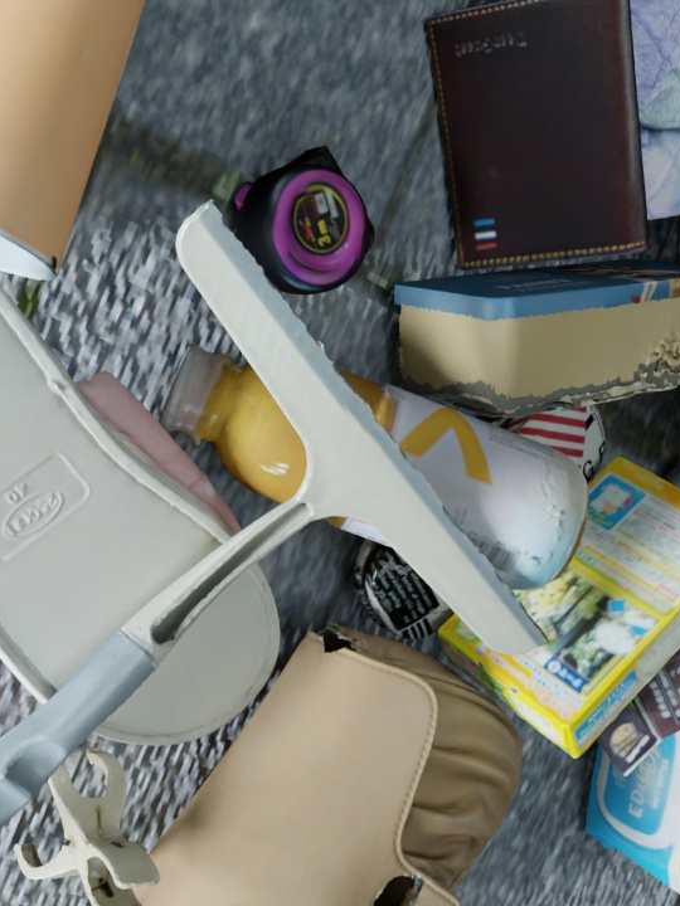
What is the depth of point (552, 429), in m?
0.557
